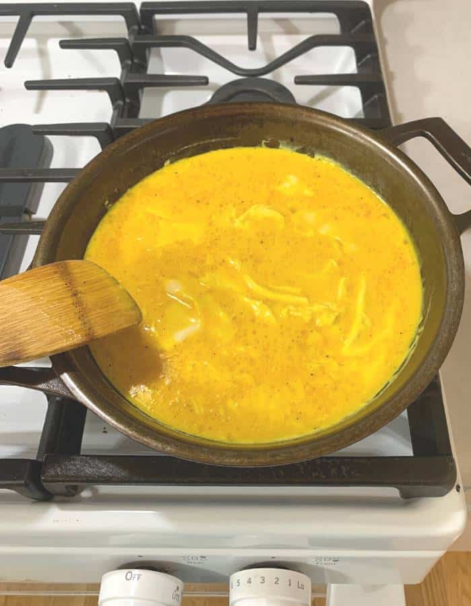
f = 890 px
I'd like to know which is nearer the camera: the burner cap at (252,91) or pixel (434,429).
That would be pixel (434,429).

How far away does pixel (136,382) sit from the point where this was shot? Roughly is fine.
Approximately 63 cm.

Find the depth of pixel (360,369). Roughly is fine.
Pixel (360,369) sits about 63 cm away.

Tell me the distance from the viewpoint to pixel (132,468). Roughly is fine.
Its depth is about 57 cm.

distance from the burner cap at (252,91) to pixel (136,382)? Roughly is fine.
I get 29 cm.

